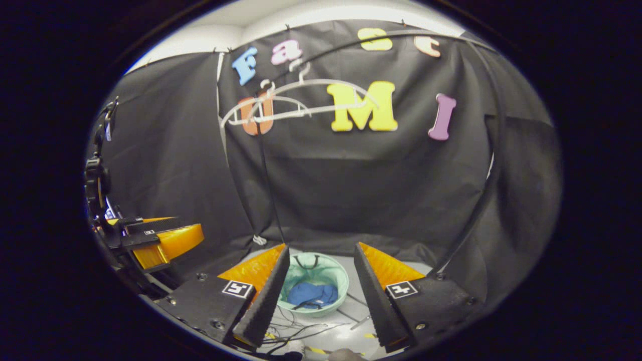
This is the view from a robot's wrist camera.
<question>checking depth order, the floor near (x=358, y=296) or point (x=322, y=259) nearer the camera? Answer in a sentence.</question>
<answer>Between the floor near (x=358, y=296) and point (x=322, y=259), the one closer to the camera is point (x=322, y=259).</answer>
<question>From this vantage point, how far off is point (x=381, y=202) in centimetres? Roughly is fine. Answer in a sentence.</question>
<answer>The depth at point (x=381, y=202) is 95 cm.</answer>
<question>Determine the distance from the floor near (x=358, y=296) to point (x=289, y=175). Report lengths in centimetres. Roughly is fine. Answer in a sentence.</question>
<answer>As the crow flies, the floor near (x=358, y=296) to point (x=289, y=175) is 103 cm.</answer>
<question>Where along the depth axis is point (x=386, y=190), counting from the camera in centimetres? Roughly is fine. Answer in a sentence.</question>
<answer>The camera's distance to point (x=386, y=190) comes out to 90 cm.</answer>
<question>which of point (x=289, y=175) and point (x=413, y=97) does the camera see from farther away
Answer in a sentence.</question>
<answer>Out of point (x=289, y=175) and point (x=413, y=97), the one further from the camera is point (x=289, y=175).</answer>
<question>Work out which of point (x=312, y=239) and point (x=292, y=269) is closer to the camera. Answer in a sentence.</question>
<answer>Of point (x=312, y=239) and point (x=292, y=269), the lower depth value goes to point (x=292, y=269).</answer>
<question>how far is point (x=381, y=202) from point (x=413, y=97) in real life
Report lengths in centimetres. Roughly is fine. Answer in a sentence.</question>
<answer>Measured in 3D, the distance from point (x=413, y=97) to point (x=381, y=202) is 73 cm.</answer>
